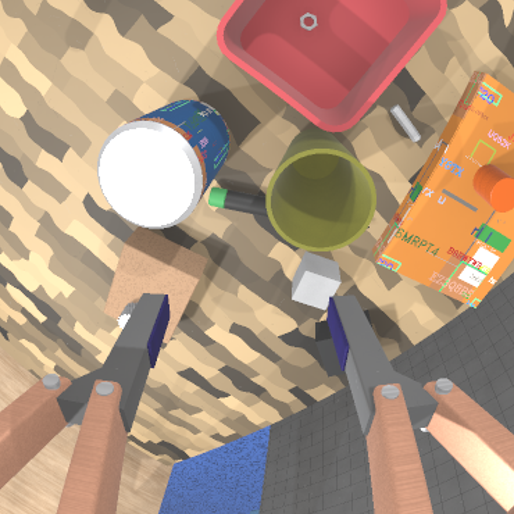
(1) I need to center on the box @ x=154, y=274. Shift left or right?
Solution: left
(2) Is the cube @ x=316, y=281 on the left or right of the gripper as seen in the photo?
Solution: right
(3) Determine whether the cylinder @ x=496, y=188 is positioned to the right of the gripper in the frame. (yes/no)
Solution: yes
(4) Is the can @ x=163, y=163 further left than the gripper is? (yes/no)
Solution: yes
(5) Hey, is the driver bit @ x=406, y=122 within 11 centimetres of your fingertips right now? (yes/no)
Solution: no
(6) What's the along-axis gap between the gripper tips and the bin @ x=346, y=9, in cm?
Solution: 20 centimetres
